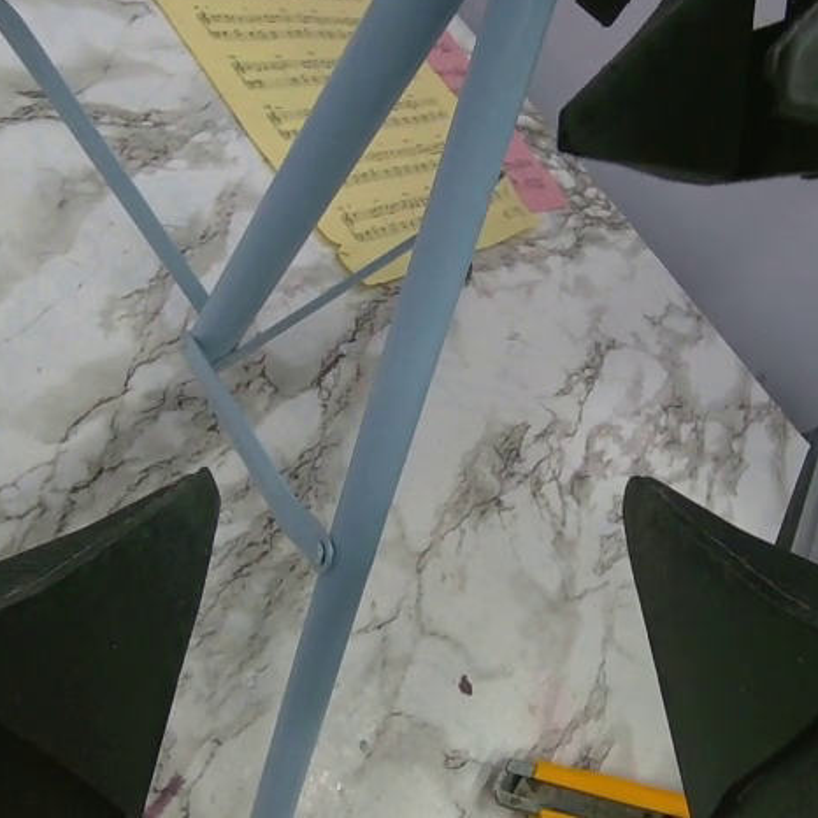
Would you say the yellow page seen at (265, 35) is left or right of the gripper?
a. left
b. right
a.
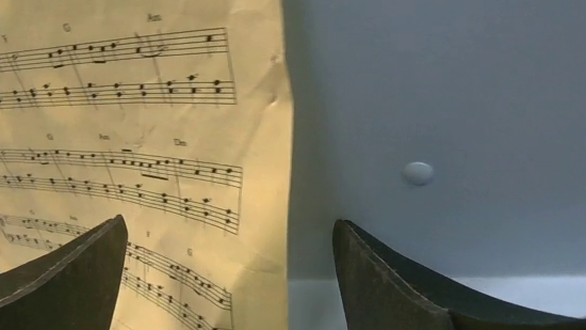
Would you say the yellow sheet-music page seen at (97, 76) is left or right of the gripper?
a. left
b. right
a.
